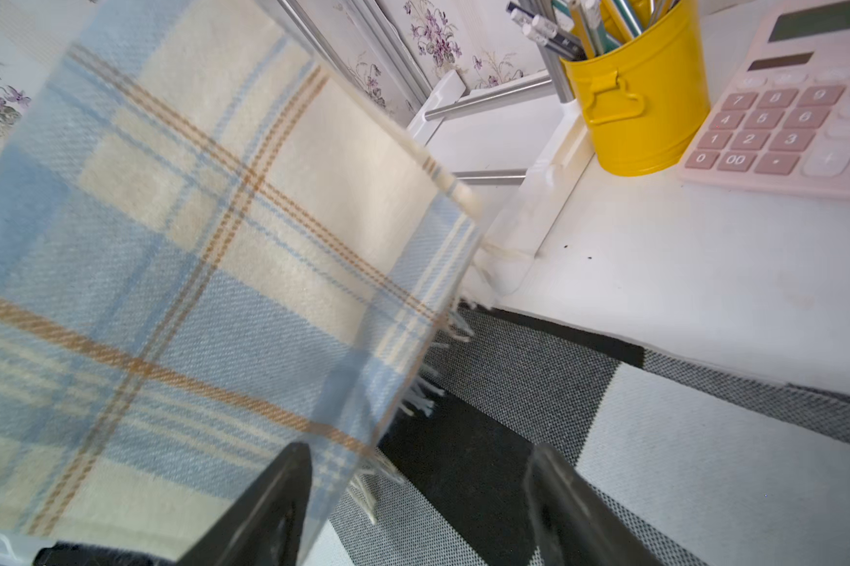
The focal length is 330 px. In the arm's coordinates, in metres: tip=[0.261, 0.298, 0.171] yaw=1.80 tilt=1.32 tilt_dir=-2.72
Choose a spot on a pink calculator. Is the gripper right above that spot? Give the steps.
Pink calculator: at (787, 134)
Where the gripper would land: (588, 544)
Offset right in the image ≈ 0.209 m
Offset up in the image ≈ 0.191 m
Image right, in the arm's axes = (cos(yaw), sin(yaw)) = (cos(1.80), sin(1.80)) = (-0.227, 0.974)
Image up, in the arm's axes = (-sin(yaw), cos(yaw)) = (-0.974, -0.227)
Move = offset right × image right + offset up × image up = 0.209 × (-0.227, 0.974) + 0.191 × (-0.974, -0.227) = (-0.233, 0.160) m
Goal = tip + move = (0.261, 0.298) + (-0.233, 0.160) = (0.028, 0.458) m
Length of the move = √((-0.233)² + 0.160²) = 0.283 m
Lined up (within 0.02 m)? 0.283 ≥ 0.02, so no
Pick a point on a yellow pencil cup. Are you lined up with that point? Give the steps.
Yellow pencil cup: at (641, 88)
Where the gripper would land: (588, 544)
Offset right in the image ≈ 0.149 m
Offset up in the image ≈ 0.235 m
Image right, in the arm's axes = (cos(yaw), sin(yaw)) = (cos(1.80), sin(1.80)) = (-0.227, 0.974)
Image up, in the arm's axes = (-sin(yaw), cos(yaw)) = (-0.974, -0.227)
Move = offset right × image right + offset up × image up = 0.149 × (-0.227, 0.974) + 0.235 × (-0.974, -0.227) = (-0.263, 0.092) m
Goal = tip + move = (0.261, 0.298) + (-0.263, 0.092) = (-0.002, 0.390) m
Length of the move = √((-0.263)² + 0.092²) = 0.279 m
Lined up (within 0.02 m)? 0.279 ≥ 0.02, so no
